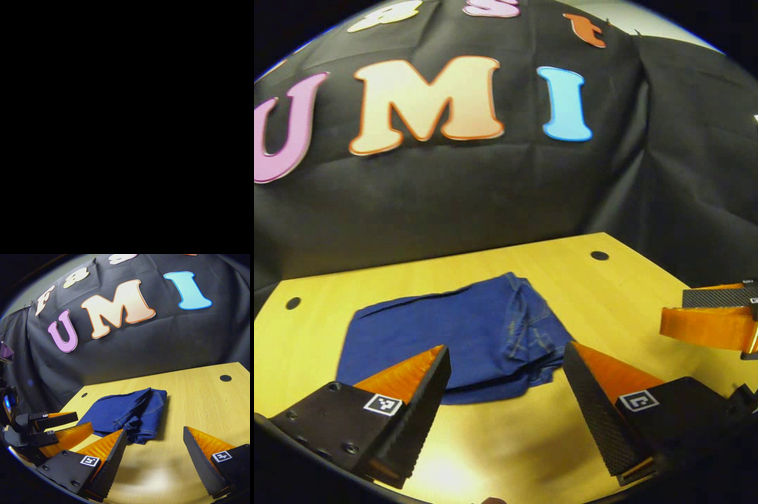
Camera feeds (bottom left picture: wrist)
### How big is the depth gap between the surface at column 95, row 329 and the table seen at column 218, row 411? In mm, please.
Approx. 323 millimetres.

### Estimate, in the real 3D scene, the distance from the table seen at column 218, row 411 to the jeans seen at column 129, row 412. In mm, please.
Approx. 277 millimetres.

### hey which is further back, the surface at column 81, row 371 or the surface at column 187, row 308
The surface at column 81, row 371.

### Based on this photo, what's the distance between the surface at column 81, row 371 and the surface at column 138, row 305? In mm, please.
Approx. 602 millimetres.

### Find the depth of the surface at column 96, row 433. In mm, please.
Approx. 379 millimetres.

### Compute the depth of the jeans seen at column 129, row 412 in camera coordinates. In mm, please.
Approx. 324 millimetres.

